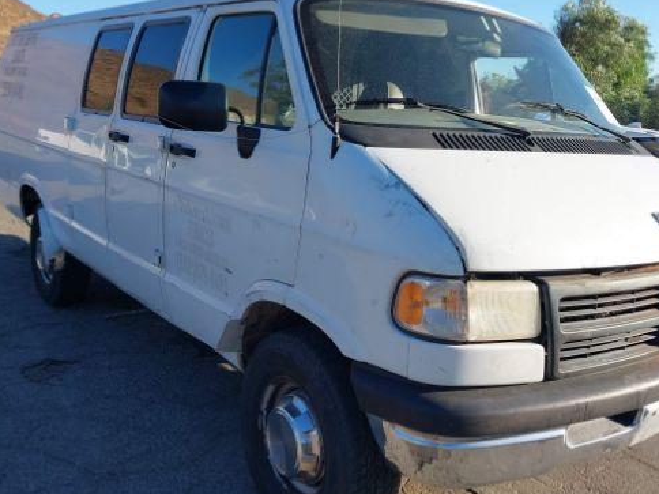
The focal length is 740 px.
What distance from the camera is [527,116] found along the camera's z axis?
145 inches

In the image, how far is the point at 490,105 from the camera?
3617 millimetres

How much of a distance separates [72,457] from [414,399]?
2.05m

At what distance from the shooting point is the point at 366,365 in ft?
8.33

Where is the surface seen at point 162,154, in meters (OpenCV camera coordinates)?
(-0.87, -0.49, 3.91)

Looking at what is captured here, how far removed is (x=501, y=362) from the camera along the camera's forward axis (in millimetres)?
2415

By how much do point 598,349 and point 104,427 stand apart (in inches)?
102

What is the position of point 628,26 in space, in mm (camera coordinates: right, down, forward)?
(16013, -11821, 38645)

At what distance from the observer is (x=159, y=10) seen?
14.1 ft

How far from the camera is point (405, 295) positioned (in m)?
2.45

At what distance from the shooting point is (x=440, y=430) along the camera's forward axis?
234 centimetres

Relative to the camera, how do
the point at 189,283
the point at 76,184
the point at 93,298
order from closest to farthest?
the point at 189,283, the point at 76,184, the point at 93,298

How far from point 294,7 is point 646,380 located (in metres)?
2.09

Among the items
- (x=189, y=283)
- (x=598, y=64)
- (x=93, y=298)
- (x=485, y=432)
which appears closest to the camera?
(x=485, y=432)

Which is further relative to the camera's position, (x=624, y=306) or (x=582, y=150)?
(x=582, y=150)

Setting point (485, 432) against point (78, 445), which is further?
point (78, 445)

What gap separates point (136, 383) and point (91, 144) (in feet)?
5.06

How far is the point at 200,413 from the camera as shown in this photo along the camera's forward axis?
13.7ft

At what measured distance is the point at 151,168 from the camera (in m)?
4.04

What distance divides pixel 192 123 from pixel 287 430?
135 centimetres

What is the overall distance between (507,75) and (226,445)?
2.40 m

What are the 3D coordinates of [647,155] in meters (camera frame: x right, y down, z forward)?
(1.57, -0.45, 3.58)

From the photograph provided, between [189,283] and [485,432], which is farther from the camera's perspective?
[189,283]
